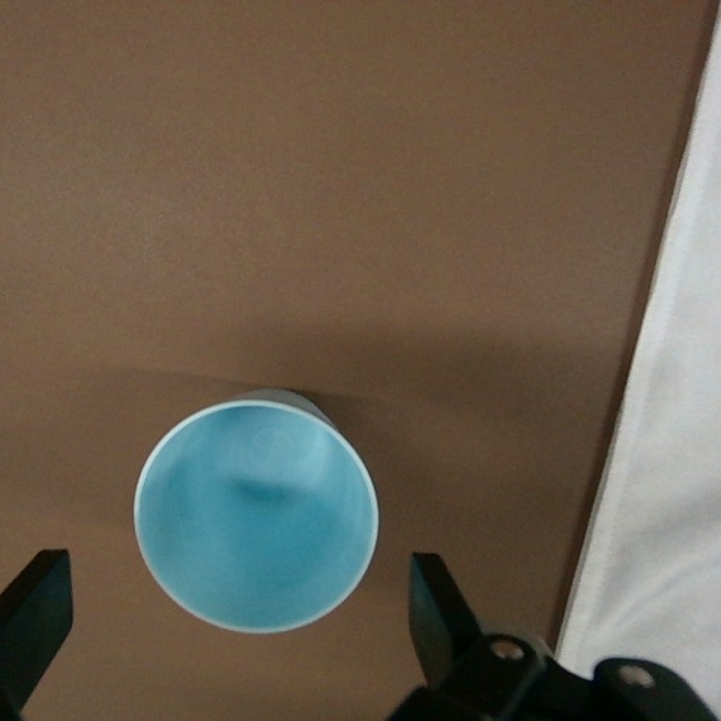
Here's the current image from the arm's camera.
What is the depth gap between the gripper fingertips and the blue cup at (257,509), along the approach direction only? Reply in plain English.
The forward distance from the fingertips along the gripper's axis to the blue cup at (257,509) is 4 in.

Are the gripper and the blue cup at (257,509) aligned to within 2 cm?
Yes

